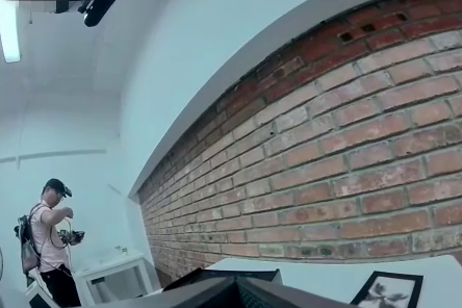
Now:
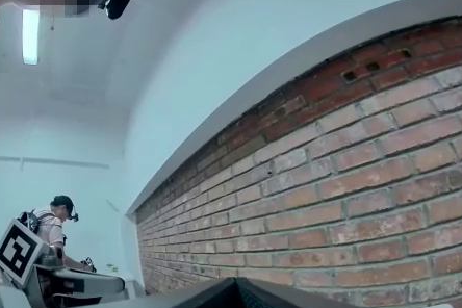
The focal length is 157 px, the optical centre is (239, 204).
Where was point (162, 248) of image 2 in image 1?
[169, 222]
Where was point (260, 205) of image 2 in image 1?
[264, 166]
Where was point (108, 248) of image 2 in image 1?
[115, 231]
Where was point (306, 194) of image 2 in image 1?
[308, 150]
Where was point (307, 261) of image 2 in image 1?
[312, 216]
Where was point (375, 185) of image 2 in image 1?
[374, 139]
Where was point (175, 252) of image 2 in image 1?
[182, 224]
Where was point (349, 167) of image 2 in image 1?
[349, 122]
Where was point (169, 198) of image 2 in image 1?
[170, 172]
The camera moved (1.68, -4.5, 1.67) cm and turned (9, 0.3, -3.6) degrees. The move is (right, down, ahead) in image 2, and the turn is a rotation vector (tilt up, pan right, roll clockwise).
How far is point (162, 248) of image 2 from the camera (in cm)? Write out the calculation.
Match in image 1: (169, 222)
Lens distortion: too large to triangulate
Depth by eye ≈ 112.1 cm
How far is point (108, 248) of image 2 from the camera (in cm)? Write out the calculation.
Match in image 1: (115, 231)
Lens distortion: too large to triangulate
Depth by eye ≈ 154.9 cm
